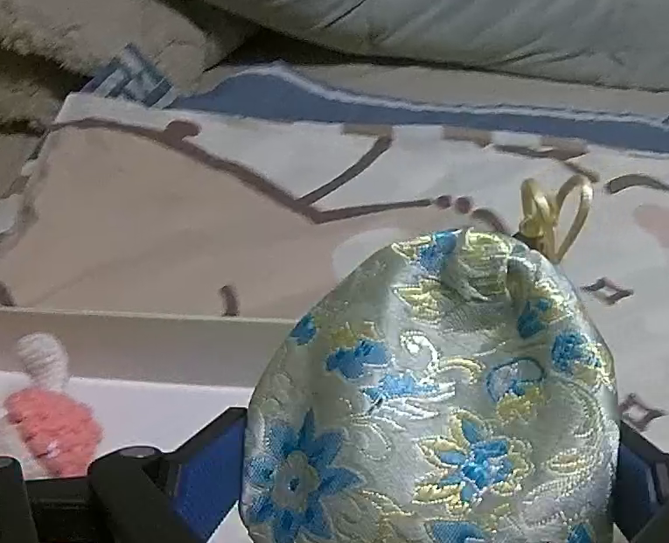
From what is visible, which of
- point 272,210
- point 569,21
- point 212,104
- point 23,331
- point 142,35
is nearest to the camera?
point 23,331

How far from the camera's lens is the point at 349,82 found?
61.9 centimetres

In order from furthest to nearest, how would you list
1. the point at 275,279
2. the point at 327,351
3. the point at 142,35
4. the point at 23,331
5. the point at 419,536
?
1. the point at 142,35
2. the point at 275,279
3. the point at 23,331
4. the point at 327,351
5. the point at 419,536

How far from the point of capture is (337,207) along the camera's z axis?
1.487 ft

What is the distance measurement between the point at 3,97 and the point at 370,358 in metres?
0.539

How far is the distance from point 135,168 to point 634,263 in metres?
0.355

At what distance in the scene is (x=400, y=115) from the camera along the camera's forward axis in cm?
53.0

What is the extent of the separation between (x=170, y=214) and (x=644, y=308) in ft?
1.055

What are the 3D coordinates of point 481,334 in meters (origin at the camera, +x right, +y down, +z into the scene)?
(0.029, 0.013, 0.128)

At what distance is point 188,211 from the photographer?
17.43 inches

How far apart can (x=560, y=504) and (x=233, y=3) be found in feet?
1.902

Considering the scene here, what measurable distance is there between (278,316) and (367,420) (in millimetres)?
272

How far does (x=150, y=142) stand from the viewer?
1.504 ft

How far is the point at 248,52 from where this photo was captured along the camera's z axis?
67.8 centimetres

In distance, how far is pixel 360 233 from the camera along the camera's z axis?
43.2 centimetres

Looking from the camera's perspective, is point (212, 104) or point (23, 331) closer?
point (23, 331)

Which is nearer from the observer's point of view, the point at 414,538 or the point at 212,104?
the point at 414,538

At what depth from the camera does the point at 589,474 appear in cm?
10.9

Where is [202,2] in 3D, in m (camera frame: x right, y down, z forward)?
(-0.138, -0.266, 0.606)

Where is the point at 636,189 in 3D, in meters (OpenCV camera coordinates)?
(0.232, -0.064, 0.465)

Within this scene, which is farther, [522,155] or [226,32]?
[226,32]

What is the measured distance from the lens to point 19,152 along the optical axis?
20.20 inches

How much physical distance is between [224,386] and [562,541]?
0.829ft
